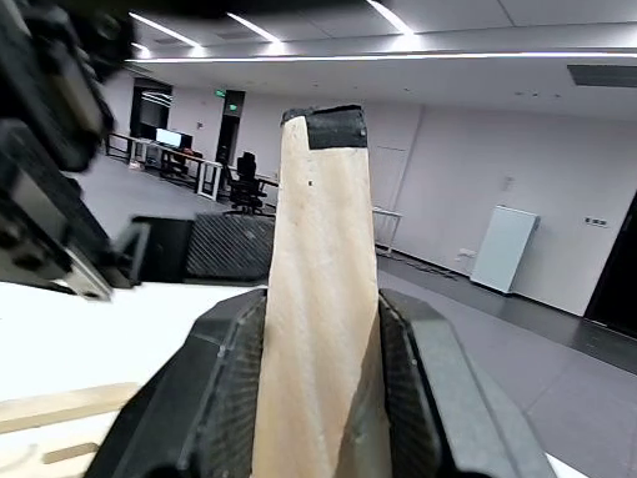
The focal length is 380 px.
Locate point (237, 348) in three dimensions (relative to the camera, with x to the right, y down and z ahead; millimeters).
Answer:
(-15, 21, 70)

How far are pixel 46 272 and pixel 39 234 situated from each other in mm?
14

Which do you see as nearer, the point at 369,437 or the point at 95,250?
the point at 369,437

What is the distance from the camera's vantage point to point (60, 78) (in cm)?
11.1

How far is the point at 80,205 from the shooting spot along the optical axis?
0.120m

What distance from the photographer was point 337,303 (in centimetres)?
9.1

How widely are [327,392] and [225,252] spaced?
0.261 feet

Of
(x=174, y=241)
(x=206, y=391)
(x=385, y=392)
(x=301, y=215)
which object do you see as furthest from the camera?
(x=174, y=241)

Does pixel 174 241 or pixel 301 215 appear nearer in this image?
pixel 301 215

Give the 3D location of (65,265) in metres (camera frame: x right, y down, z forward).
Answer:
(-0.072, 0.008, 0.109)

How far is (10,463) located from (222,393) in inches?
9.66

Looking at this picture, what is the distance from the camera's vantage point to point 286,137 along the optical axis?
119 mm

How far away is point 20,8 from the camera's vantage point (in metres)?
0.100

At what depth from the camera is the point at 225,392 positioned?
6.2 cm

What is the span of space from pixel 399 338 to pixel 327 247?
35 millimetres

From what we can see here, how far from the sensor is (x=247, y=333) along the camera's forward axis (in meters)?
0.077

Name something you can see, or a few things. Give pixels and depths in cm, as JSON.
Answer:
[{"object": "leg", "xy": [314, 325], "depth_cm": 8.8}]

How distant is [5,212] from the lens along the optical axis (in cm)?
8.5
